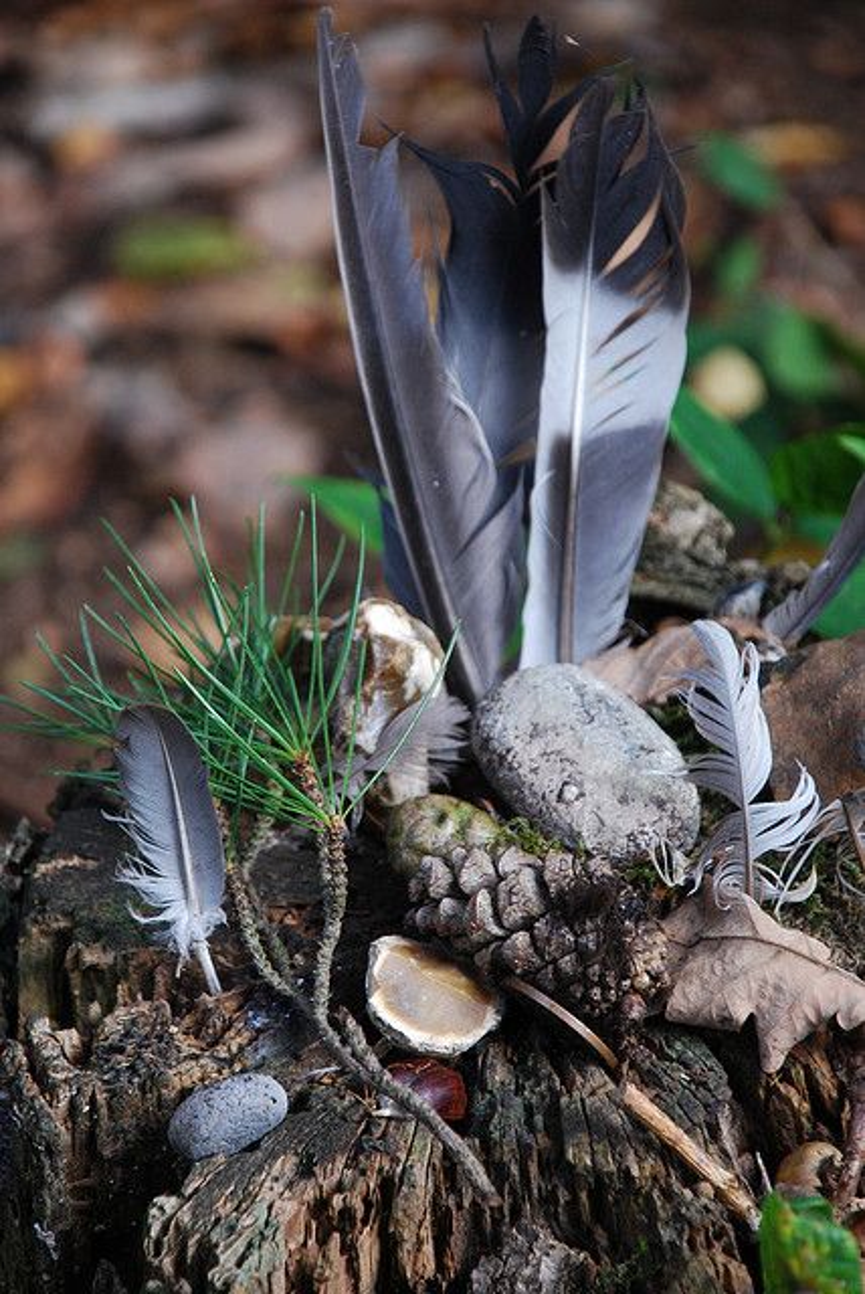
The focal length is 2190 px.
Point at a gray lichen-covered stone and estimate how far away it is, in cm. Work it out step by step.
Location: (585, 763)
Edge pixels: (486, 698), (694, 838)
Span in the image = sqrt((694 - 486)**2 + (838 - 698)**2) = 251 px
Real span ~ 5.4 cm
Distance = focal length * real span / span in the image = 2190 * 5.4 / 251 = 47.1 cm
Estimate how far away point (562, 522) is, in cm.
51.4
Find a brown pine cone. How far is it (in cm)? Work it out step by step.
Location: (530, 910)
Edge pixels: (391, 827), (663, 989)
Span in the image = sqrt((663 - 391)**2 + (989 - 827)**2) = 317 px
Real span ~ 6.4 cm
Distance = focal length * real span / span in the image = 2190 * 6.4 / 317 = 44.2 cm
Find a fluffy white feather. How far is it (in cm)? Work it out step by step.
Location: (742, 775)
Edge pixels: (714, 623), (766, 898)
Span in the image = sqrt((766 - 714)**2 + (898 - 623)**2) = 280 px
Real span ~ 5.7 cm
Distance = focal length * real span / span in the image = 2190 * 5.7 / 280 = 44.6 cm
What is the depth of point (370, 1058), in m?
0.43
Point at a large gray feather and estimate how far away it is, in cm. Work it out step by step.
Location: (417, 401)
Edge pixels: (326, 13), (490, 686)
Span in the image = sqrt((490 - 326)**2 + (686 - 13)**2) = 693 px
Real span ~ 15.9 cm
Distance = focal length * real span / span in the image = 2190 * 15.9 / 693 = 50.2 cm
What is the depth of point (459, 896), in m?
0.45
